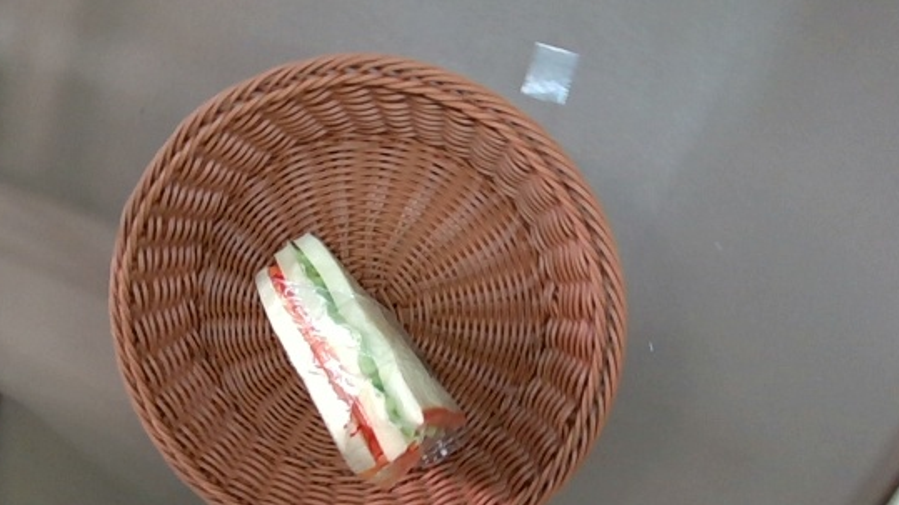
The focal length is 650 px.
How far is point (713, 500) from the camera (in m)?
0.414
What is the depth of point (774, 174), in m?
0.372
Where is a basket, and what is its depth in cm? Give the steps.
Location: (202, 177)
Edge pixels: (109, 309), (626, 309)
Size in the image = 626 - 109 = 517 px
Actual size: about 29.3 cm
Distance = focal length * actual size / size in the image = 650 * 29.3 / 517 = 36.8 cm
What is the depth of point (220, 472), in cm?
40.4
